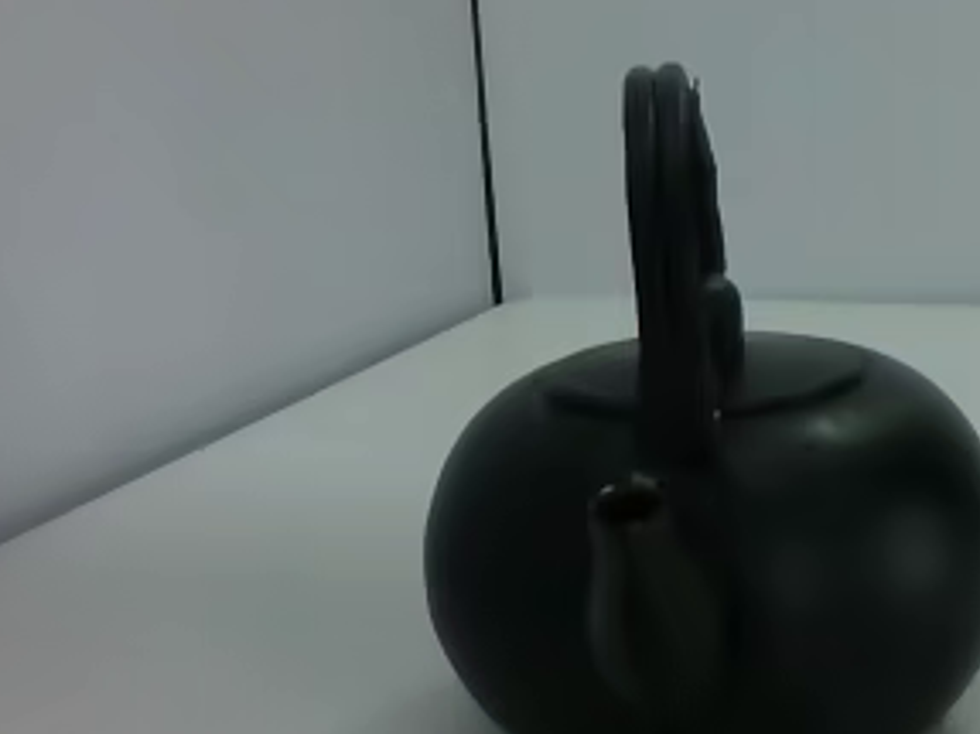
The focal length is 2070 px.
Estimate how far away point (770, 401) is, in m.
0.45
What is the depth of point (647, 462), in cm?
43.7
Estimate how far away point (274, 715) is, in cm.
53.3
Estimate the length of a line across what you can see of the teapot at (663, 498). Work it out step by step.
Actual size ≈ 11.8 cm
Edge pixels: (454, 671), (848, 345)
Size in pixels = √((848 - 454)² + (671 - 345)²) = 511 px
